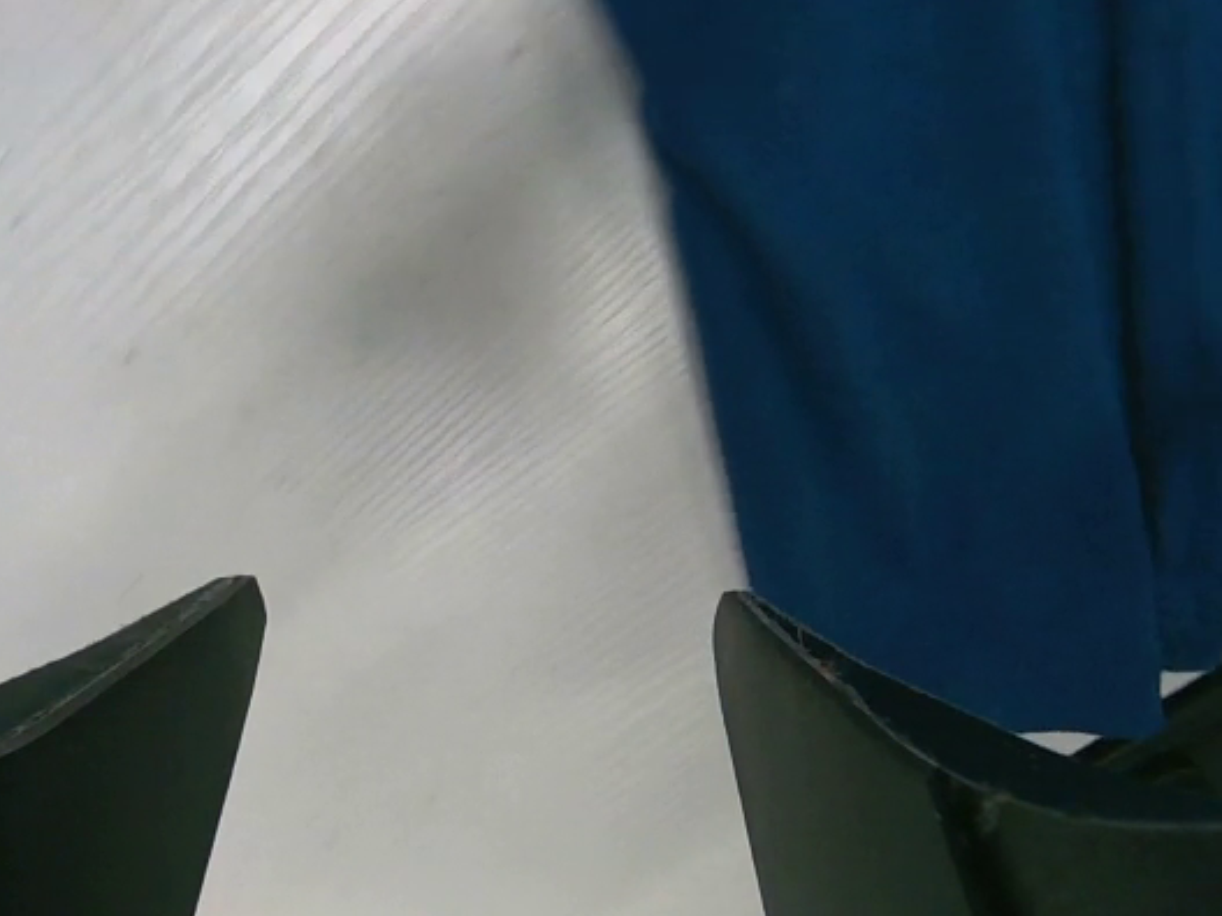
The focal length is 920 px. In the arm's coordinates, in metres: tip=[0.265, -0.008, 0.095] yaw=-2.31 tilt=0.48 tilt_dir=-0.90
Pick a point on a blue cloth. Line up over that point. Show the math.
Blue cloth: pixel (961, 163)
Spot straight below the gripper: (473, 432)
Error right in the image ≈ 0.113 m
Error up in the image ≈ 0.063 m
Image right, in the arm's axes = (cos(yaw), sin(yaw)) = (cos(-2.31), sin(-2.31)) = (-0.674, -0.739)
Image up, in the arm's axes = (-sin(yaw), cos(yaw)) = (0.739, -0.674)
Move = error right · image right + error up · image up = 0.113 · (-0.674, -0.739) + 0.063 · (0.739, -0.674) = (-0.030, -0.126) m
Target = tip + move = (0.265, -0.008) + (-0.030, -0.126) = (0.235, -0.134) m
Distance to move = √((-0.030)² + (-0.126)²) = 0.130 m
Lined up before the move (within 0.02 m)? 0.130 ≥ 0.02, so no
